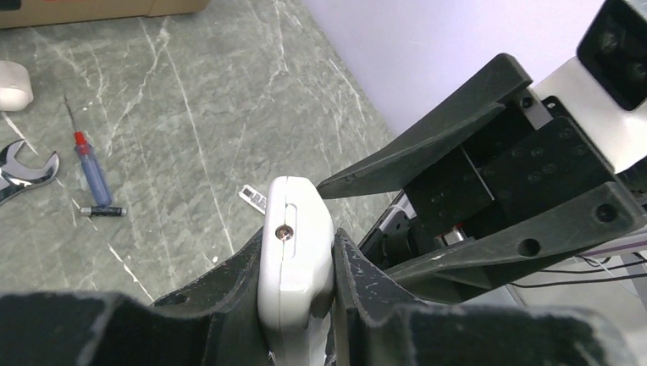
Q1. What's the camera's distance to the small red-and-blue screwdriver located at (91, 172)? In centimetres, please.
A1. 38.0 cm

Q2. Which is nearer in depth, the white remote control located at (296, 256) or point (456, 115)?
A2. the white remote control located at (296, 256)

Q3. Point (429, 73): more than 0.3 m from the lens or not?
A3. yes

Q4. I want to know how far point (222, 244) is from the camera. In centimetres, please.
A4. 45.7 cm

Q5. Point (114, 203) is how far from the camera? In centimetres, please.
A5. 39.4 cm

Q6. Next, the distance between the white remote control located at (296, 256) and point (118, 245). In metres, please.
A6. 0.356 m

